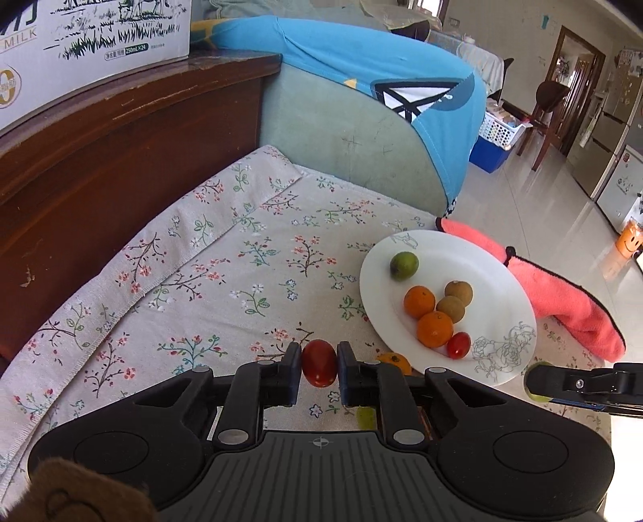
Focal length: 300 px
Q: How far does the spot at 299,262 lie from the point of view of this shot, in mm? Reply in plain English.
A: The camera sees the spot at 299,262 at a depth of 307 millimeters.
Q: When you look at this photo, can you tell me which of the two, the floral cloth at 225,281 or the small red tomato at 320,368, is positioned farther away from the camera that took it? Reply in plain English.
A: Measured from the camera, the farther of the floral cloth at 225,281 and the small red tomato at 320,368 is the floral cloth.
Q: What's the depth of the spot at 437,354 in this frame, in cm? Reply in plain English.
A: From the viewpoint of this photo, the spot at 437,354 is 24.4 centimeters away.
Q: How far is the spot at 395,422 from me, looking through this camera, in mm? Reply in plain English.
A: The spot at 395,422 is at a depth of 67 millimeters.
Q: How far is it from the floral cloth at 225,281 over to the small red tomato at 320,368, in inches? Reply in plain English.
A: In the real scene, the floral cloth at 225,281 and the small red tomato at 320,368 are separated by 6.7 inches, point to point.
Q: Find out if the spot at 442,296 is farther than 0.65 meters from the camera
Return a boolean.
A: False
